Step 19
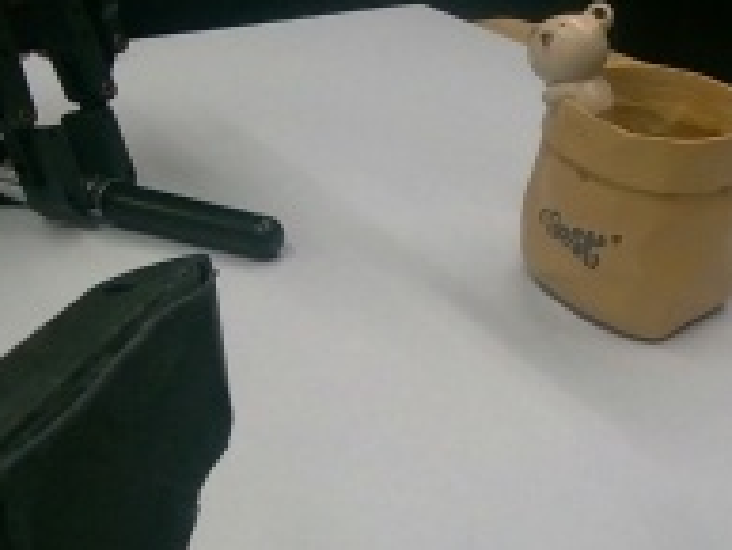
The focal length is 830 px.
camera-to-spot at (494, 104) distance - 49.5 cm.
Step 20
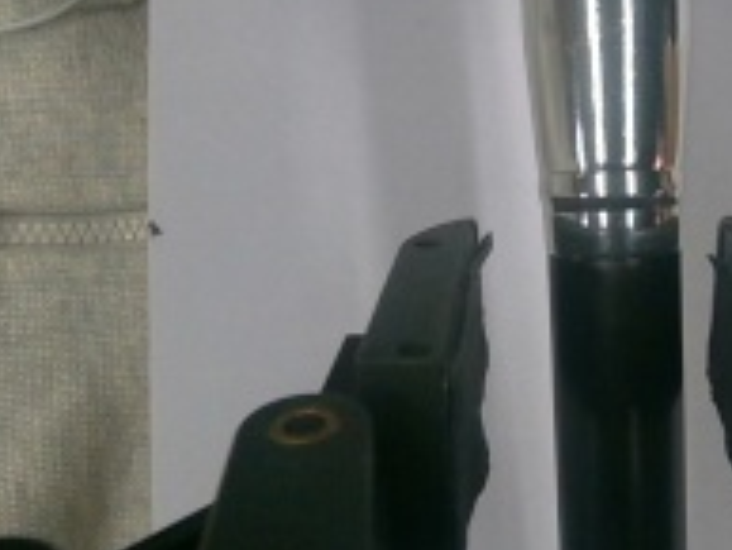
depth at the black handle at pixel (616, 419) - 7.7 cm.
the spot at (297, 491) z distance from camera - 6.4 cm.
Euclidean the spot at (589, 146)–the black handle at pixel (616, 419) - 2.6 cm.
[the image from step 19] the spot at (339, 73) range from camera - 54.6 cm.
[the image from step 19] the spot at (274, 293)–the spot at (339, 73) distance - 26.6 cm.
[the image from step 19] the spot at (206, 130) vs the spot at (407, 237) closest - The spot at (407, 237).
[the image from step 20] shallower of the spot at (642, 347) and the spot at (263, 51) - The spot at (642, 347).
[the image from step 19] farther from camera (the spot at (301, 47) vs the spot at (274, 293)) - The spot at (301, 47).
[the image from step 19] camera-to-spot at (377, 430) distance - 25.1 cm.
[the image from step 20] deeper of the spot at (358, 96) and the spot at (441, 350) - The spot at (358, 96).
